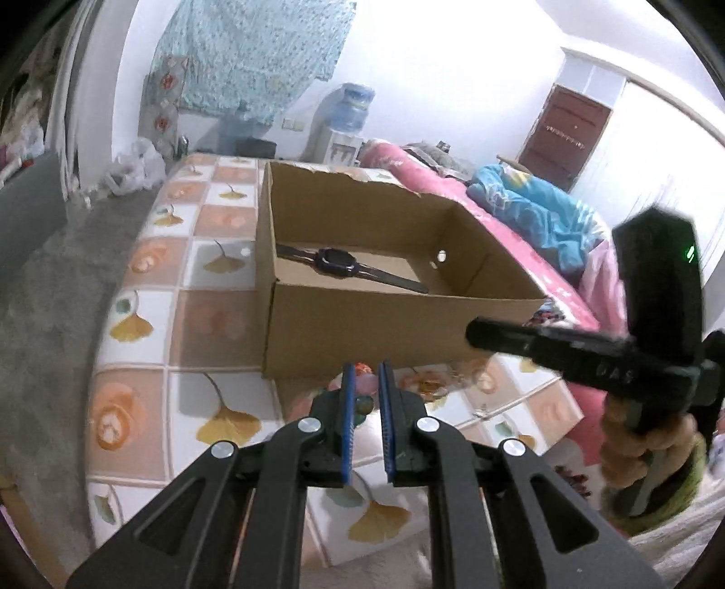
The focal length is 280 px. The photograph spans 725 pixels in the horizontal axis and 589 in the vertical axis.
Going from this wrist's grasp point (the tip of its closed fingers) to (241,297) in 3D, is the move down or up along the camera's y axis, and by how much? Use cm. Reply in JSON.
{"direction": "up", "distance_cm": 4.4}

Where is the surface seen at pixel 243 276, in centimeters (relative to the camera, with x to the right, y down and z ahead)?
(-13.8, -3.4, 30.1)

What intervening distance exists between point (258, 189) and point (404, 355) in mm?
413

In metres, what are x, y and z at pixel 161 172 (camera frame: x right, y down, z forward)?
(-1.199, -0.793, 1.205)

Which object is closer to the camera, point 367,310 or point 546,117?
point 367,310

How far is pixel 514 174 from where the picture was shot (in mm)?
852

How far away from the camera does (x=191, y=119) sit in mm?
1347

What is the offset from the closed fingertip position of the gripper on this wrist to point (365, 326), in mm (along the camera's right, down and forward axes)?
(3, -20, 71)

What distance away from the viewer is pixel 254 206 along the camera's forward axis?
1.371ft

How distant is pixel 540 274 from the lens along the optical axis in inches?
22.57

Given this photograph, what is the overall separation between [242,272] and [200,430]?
18.9 centimetres

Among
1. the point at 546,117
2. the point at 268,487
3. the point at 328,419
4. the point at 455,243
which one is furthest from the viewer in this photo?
the point at 546,117

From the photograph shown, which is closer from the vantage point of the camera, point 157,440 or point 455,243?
point 157,440

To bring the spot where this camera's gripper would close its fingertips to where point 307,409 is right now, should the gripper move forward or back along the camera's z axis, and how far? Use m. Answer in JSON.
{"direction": "forward", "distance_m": 0.090}

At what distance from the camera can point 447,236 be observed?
16.25 inches

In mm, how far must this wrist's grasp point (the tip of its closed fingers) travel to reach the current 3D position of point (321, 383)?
122

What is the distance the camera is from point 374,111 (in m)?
1.813

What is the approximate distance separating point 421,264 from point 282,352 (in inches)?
12.02

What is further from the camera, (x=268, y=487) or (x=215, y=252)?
(x=215, y=252)

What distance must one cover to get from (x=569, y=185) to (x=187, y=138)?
344.3cm

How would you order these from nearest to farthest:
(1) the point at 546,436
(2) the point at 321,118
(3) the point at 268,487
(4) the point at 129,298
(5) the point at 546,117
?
1. (3) the point at 268,487
2. (4) the point at 129,298
3. (1) the point at 546,436
4. (2) the point at 321,118
5. (5) the point at 546,117

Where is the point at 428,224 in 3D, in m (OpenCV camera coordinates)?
(0.107, -0.130, 0.429)

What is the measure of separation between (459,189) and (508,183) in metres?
0.213

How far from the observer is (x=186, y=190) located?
38.9 cm

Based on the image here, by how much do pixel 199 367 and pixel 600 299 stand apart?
0.845 metres

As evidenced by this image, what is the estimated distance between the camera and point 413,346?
24.9cm

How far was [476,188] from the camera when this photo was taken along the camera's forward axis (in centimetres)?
83.0
